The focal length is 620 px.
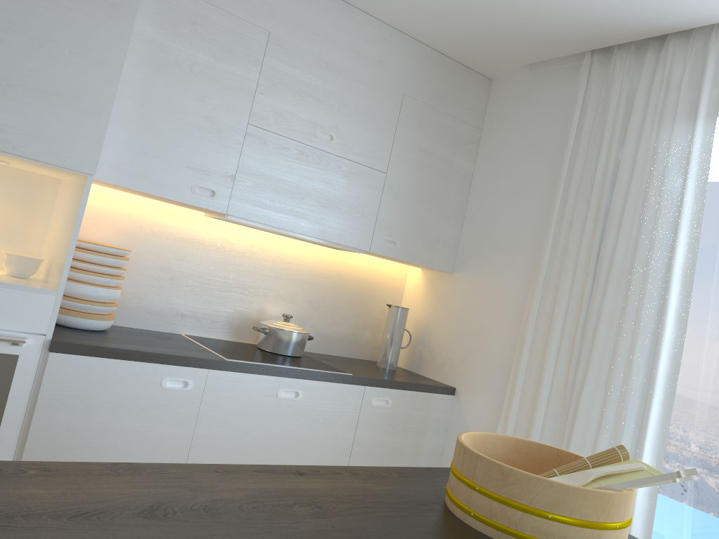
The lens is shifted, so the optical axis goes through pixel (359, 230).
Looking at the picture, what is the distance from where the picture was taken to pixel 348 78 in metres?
3.06

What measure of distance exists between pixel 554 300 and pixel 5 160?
2.36 metres

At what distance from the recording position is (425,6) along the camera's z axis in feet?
9.52

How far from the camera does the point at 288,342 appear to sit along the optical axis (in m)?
3.06

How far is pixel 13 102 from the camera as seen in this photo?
2076 millimetres

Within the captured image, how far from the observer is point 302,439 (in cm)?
278

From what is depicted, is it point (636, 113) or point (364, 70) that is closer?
point (636, 113)

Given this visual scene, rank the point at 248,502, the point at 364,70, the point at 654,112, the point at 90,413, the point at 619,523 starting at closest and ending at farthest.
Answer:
the point at 248,502 < the point at 619,523 < the point at 90,413 < the point at 654,112 < the point at 364,70

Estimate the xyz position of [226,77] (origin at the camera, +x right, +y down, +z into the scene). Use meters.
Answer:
(-0.58, -0.66, 2.70)

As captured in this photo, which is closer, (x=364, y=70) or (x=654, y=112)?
(x=654, y=112)

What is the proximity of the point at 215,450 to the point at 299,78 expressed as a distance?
168cm

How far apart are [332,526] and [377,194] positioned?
2236 millimetres

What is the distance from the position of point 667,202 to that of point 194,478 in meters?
2.15

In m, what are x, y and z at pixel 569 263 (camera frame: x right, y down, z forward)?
(0.95, 0.15, 2.82)

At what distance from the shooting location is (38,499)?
0.93 m

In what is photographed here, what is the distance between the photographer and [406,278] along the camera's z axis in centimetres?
383

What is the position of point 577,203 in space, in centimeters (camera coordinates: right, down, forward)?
(101, -12, 287)

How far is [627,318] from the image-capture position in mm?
2515

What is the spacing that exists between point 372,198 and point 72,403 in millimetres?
1648

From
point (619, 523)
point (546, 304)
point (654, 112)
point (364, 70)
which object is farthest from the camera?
point (364, 70)

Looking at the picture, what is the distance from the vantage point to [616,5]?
2535 millimetres

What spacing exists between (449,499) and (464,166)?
8.00 ft

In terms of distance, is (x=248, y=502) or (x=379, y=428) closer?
(x=248, y=502)
